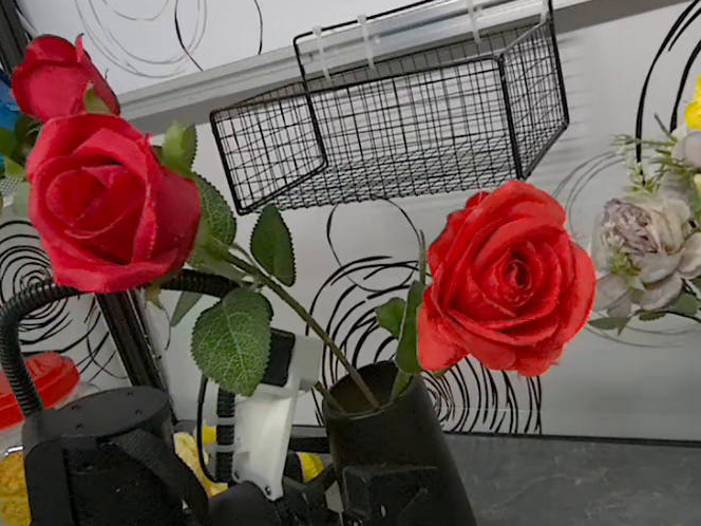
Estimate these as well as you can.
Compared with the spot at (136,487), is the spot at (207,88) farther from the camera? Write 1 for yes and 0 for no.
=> 1
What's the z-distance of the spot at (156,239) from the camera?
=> 336 millimeters
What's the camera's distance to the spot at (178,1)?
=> 821 millimeters
